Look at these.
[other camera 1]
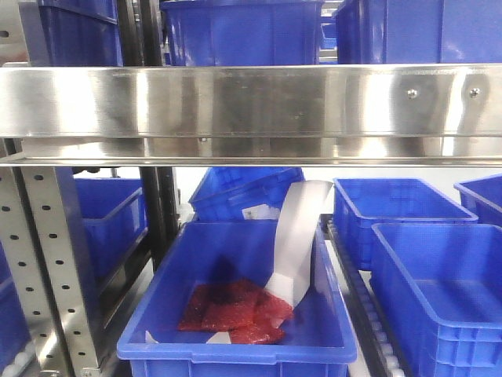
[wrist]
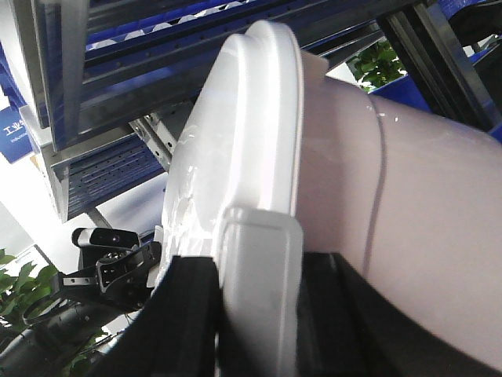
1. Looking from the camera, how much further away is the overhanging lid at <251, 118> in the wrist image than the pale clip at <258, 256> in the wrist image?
26 mm
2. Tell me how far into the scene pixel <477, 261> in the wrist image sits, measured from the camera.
133 mm
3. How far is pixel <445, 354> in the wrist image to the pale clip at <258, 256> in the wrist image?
41 mm
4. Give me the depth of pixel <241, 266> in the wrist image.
89 mm
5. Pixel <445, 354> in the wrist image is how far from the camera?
67 mm
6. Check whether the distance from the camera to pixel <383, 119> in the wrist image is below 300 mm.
Yes
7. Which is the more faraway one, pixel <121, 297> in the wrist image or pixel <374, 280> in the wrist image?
Pixel <121, 297> in the wrist image
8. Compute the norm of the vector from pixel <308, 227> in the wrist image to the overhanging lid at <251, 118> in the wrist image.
37 mm
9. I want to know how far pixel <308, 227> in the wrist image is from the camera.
118 mm
